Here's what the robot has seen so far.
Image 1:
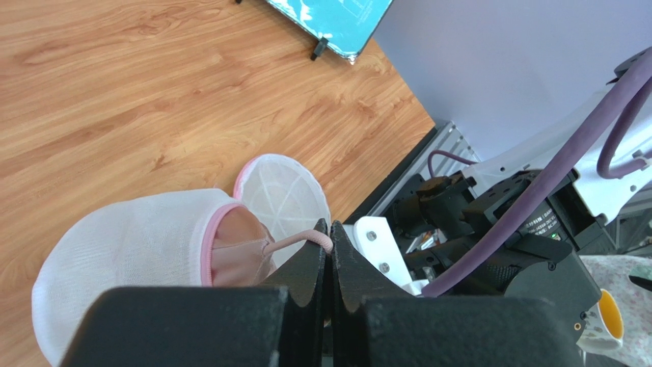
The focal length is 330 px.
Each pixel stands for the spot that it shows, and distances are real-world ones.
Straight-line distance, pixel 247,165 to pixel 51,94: 21 cm.
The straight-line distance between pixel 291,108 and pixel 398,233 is 25 cm.
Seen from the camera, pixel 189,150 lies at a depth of 40 cm.
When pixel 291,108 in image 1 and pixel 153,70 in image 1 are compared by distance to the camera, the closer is pixel 153,70 in image 1.
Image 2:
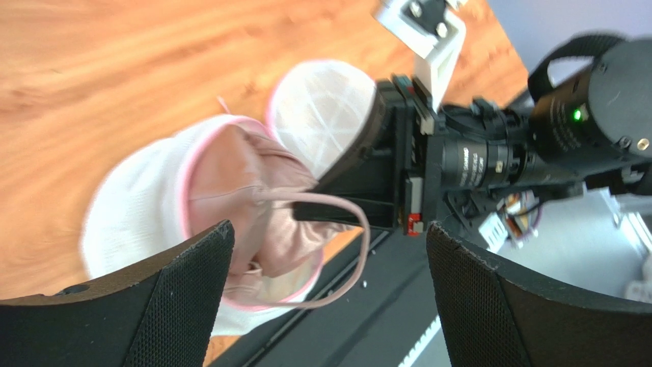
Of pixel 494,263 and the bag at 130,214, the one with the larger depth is the bag at 130,214.
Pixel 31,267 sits 25 cm from the camera.
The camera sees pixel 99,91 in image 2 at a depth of 30 cm.
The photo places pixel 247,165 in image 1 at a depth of 41 cm.
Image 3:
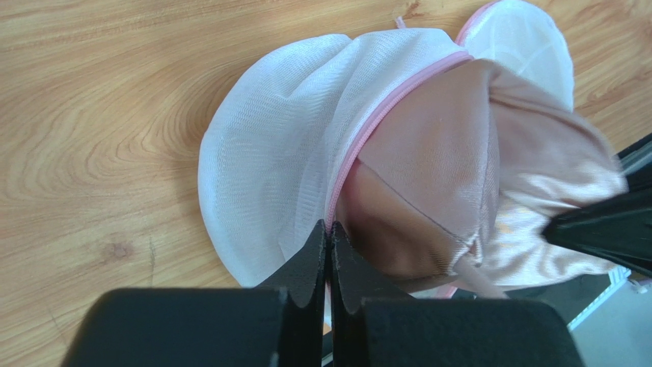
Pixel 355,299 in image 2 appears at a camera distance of 36 cm.
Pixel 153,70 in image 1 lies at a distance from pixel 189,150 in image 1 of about 11 cm.
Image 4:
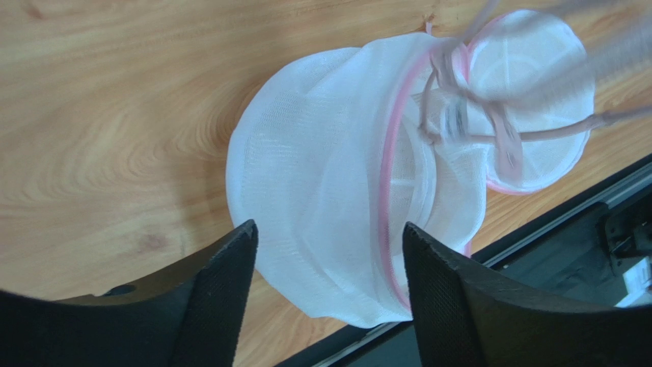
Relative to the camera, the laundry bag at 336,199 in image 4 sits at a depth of 21 cm.
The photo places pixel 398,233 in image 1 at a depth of 52 cm.
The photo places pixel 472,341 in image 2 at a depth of 10 cm.
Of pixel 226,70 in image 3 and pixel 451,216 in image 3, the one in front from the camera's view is pixel 451,216 in image 3.
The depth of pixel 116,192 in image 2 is 27 cm.
